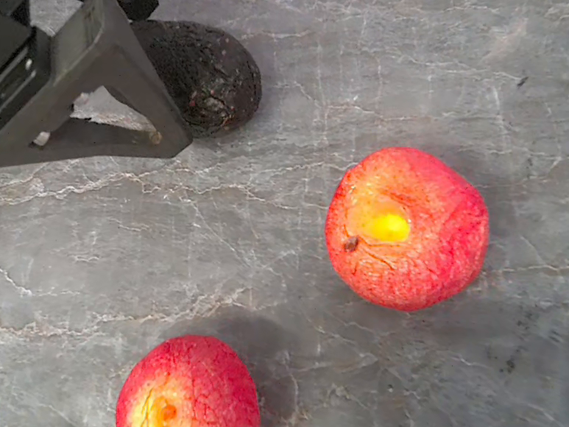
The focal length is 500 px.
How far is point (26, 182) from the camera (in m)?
0.279
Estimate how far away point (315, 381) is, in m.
0.200
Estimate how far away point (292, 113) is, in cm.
24.6
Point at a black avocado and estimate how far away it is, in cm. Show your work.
Position in the image: (216, 75)
Opposite edges: (179, 20), (240, 126)
Size in pixels = √((240 − 179)² + (126 − 20)²) = 122 px
Physical size ≈ 5.4 cm
Distance from the camera = focal length × physical size / size in pixels = 500 × 5.4 / 122 = 22.1 cm
